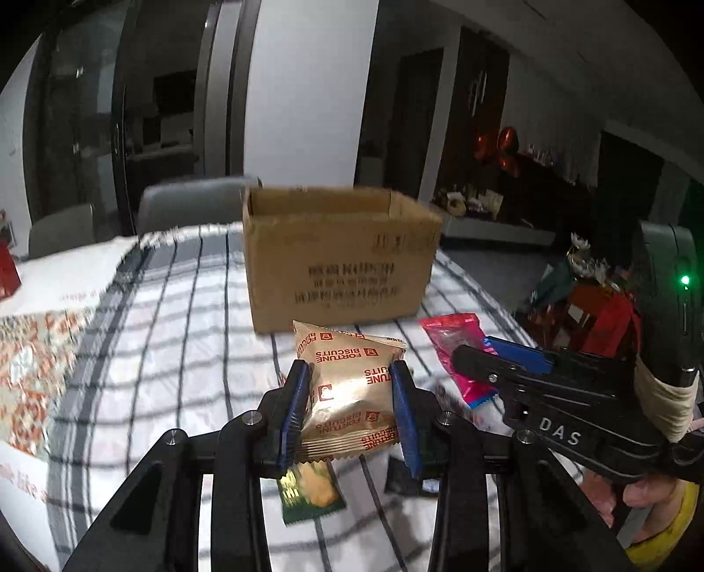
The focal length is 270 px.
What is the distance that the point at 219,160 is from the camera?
1205mm

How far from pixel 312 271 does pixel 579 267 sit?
2044mm

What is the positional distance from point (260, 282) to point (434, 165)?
260.9 centimetres

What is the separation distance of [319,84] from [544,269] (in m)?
2.97

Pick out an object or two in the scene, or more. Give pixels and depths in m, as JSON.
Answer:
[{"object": "grey chair", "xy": [193, 206], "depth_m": 0.602}, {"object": "gold biscuit packet", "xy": [347, 391], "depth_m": 0.112}, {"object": "open cardboard box", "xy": [339, 260], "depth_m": 0.294}, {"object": "red packet", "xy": [453, 343], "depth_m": 0.177}, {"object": "green cracker packet", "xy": [307, 489], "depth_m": 0.181}, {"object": "checked tablecloth", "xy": [185, 352], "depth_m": 0.288}]

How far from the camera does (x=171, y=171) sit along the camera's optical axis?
2.46 meters

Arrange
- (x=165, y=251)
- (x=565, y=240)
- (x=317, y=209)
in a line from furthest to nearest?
(x=565, y=240)
(x=165, y=251)
(x=317, y=209)

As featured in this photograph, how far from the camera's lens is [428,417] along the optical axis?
0.08 m

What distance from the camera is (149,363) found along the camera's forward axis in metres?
0.26

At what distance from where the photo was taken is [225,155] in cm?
116.7

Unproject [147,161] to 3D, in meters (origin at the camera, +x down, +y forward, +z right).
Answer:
(-1.659, 2.268, -2.430)

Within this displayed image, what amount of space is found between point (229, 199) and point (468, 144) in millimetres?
2426

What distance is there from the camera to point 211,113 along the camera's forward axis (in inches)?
42.09

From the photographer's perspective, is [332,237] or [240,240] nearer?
[332,237]

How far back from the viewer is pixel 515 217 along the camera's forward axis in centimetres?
259.3

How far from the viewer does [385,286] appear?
1.104 feet

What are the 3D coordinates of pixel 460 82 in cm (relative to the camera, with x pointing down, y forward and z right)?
(-198.4, 172.3, 102.3)

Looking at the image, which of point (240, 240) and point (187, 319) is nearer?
point (187, 319)
